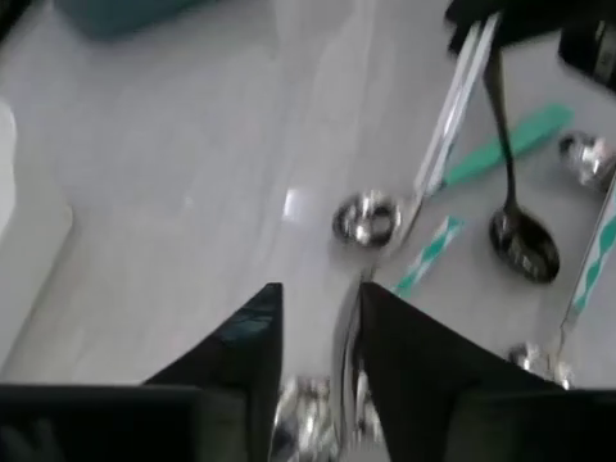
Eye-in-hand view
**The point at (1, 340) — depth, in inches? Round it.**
Around 8in.

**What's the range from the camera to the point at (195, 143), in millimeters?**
Around 281mm.

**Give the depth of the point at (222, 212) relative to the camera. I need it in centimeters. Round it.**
Around 26cm.

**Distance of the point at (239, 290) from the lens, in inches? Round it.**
Around 9in.

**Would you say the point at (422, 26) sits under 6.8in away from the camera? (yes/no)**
No.

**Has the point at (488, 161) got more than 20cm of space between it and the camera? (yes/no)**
Yes.

